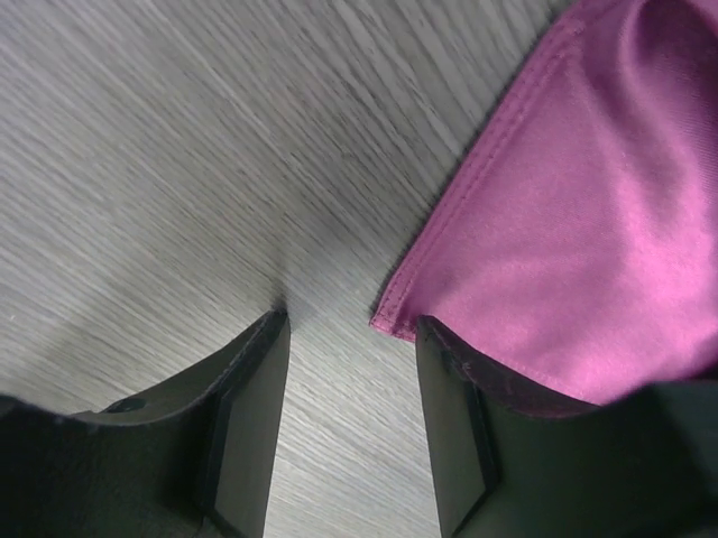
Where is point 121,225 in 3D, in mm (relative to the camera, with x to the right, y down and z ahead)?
(-70, -13, 129)

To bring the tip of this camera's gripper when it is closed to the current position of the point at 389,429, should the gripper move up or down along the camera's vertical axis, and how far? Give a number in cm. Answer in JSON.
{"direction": "down", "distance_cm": 5.0}

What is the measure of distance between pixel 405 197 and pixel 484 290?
0.044 meters

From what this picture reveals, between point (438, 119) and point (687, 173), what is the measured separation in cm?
7.3

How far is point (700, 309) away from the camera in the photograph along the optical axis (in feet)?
0.511

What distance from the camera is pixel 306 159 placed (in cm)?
12.0

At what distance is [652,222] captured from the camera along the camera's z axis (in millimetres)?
133

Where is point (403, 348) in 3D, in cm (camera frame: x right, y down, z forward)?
(1.6, 2.8, 16.1)

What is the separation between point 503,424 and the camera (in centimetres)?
6.2

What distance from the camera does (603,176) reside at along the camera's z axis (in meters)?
0.124

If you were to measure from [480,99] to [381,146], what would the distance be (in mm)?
28

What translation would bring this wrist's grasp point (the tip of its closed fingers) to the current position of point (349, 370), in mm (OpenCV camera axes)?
(-1, 19, 18)

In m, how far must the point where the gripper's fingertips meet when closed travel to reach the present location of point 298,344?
0.022

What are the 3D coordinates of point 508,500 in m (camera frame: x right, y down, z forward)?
(0.022, 0.034, 0.064)

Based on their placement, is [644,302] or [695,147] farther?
[644,302]

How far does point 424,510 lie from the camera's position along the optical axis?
0.229 metres

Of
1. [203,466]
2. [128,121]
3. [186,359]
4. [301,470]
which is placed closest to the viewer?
[203,466]

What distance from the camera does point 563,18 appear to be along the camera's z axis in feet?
0.333

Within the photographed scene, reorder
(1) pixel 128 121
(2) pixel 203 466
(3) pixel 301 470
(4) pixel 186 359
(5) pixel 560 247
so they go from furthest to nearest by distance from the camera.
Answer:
1. (3) pixel 301 470
2. (4) pixel 186 359
3. (5) pixel 560 247
4. (1) pixel 128 121
5. (2) pixel 203 466

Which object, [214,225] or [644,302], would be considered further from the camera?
[644,302]

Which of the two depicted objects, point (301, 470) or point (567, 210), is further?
point (301, 470)

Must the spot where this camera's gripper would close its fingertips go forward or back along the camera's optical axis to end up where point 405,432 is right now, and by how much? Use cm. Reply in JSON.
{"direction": "forward", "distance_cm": 4.0}

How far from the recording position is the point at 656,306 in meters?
0.154

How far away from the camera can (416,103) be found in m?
0.112

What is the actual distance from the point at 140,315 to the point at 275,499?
0.406 ft

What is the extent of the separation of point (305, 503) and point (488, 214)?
0.174 m
